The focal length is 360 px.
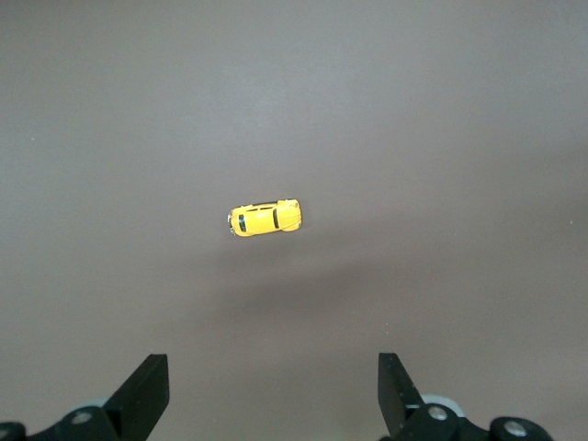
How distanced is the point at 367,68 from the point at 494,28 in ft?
0.624

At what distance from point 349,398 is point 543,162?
49.5 cm

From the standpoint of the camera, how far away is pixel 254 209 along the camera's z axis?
52.6 cm

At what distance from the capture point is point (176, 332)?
57.7cm

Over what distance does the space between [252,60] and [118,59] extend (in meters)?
0.187

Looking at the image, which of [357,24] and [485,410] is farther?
[485,410]

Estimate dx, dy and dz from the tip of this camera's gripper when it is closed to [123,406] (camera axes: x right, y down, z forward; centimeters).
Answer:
(-4.6, -0.3, -5.0)

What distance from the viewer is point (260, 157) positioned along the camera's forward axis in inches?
20.85

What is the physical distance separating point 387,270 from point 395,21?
367 mm

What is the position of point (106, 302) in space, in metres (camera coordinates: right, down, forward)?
(-0.304, 0.125, 0.563)

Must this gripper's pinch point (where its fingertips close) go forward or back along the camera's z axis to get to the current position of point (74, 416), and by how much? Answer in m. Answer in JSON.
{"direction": "back", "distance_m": 0.063}

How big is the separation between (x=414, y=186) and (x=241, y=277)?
0.305m

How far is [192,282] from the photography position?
562mm

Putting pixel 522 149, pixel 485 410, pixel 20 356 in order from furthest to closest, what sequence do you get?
1. pixel 485 410
2. pixel 20 356
3. pixel 522 149

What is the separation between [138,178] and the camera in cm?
52.9

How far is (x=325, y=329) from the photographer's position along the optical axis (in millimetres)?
585

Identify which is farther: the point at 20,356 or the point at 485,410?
the point at 485,410

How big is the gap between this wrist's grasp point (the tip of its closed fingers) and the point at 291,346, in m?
0.447

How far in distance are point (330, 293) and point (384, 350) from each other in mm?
139

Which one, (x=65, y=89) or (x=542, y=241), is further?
(x=542, y=241)

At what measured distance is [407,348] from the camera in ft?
1.957

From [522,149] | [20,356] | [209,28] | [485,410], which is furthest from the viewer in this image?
[485,410]

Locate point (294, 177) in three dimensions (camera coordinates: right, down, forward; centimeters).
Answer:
(-0.4, -7.0, 53.7)

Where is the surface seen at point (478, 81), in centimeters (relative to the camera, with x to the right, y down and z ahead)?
(26.6, -21.0, 51.9)

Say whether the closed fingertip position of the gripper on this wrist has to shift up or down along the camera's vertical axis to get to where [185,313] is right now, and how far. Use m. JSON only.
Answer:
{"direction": "down", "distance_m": 0.081}

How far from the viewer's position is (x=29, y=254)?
545mm

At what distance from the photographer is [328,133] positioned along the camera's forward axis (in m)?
0.526
